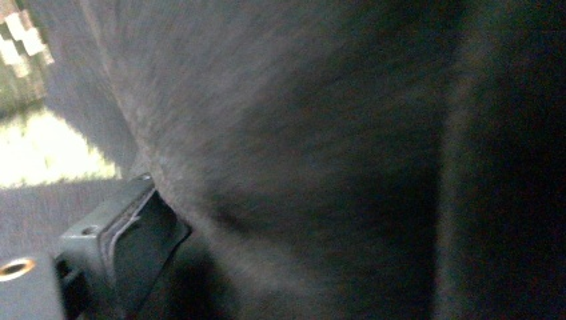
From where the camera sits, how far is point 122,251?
0.226ft
